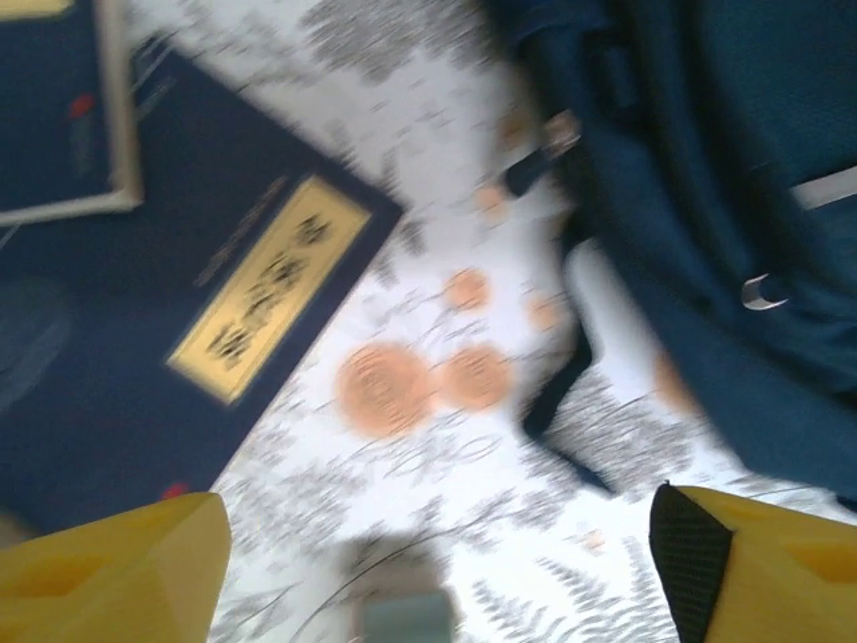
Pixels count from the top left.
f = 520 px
If each half of the frame held a separate inventory, which half's inventory, right or left, would be missing the navy booklet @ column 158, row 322?
Answer: right
To fix the centring error on the navy-blue fabric backpack @ column 700, row 117, should the camera be rotated right or left?
Answer: right
